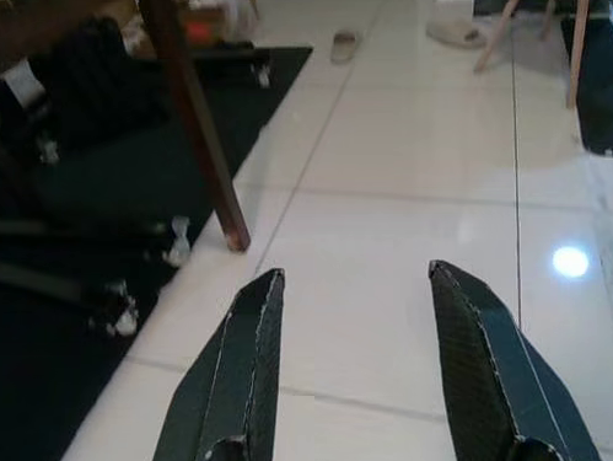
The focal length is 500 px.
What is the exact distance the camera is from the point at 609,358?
821mm

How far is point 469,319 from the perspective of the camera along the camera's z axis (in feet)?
0.287

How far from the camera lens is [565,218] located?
103.5cm

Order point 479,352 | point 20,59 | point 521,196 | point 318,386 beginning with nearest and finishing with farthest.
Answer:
point 479,352
point 20,59
point 318,386
point 521,196

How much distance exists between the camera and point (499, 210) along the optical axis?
108.2 cm

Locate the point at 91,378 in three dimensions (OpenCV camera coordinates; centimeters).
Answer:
(-38.7, 26.5, 91.8)

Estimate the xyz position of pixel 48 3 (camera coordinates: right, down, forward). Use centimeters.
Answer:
(-28.6, -25.3, 55.6)

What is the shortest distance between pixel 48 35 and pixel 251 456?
24.85 inches

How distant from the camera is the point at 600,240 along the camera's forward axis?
3.225 feet

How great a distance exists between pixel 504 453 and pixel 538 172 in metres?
1.204

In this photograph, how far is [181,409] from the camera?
0.243ft

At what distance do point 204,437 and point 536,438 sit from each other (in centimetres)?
4.4

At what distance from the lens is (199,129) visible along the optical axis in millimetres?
889

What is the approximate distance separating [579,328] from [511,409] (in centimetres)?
92.4

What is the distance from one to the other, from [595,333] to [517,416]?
3.040 feet

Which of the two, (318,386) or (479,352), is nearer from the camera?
(479,352)

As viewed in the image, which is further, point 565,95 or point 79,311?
point 565,95

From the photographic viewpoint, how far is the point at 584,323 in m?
0.868

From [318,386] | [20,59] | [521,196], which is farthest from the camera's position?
[521,196]

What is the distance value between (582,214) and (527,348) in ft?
3.604

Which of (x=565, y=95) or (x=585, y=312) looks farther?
(x=565, y=95)

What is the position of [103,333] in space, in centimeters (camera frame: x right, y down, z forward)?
(-36.2, 18.4, 90.9)

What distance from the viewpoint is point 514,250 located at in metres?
0.999
